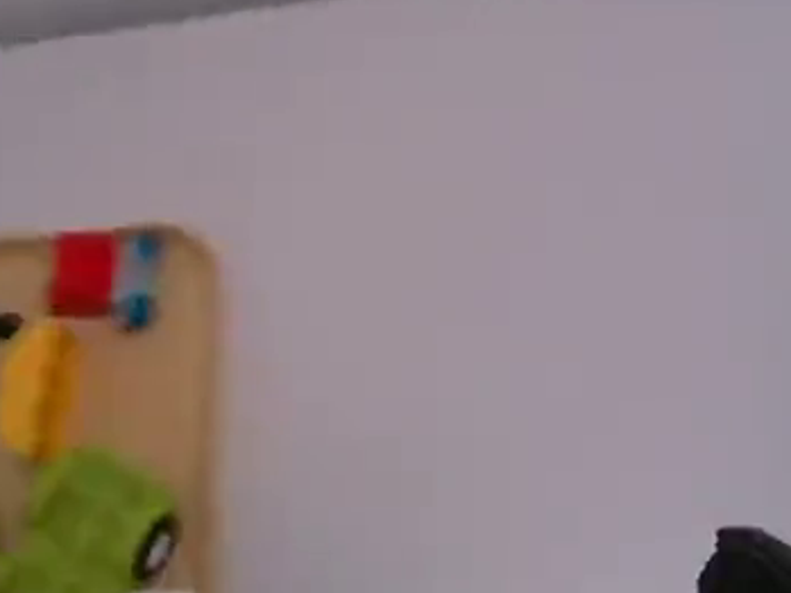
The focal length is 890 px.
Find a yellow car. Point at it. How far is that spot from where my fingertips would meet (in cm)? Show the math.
Where the fingertips would meet: pixel (280, 582), depth ≈ 9.5 cm
Yellow car: pixel (41, 361), depth ≈ 39.0 cm
Forward = object depth - fingertip depth = 39.0 - 9.5 = 29.5 cm
Right of the fingertips ≈ -10.4 cm
Down from the fingertips ≈ 0.9 cm
Total distance = √(forward² + right² + down²) = √(29.5² + (-10.4)² + 0.9²) = 31.3 cm
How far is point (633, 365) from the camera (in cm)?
37.9
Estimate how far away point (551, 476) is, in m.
0.362
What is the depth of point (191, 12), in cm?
54.9
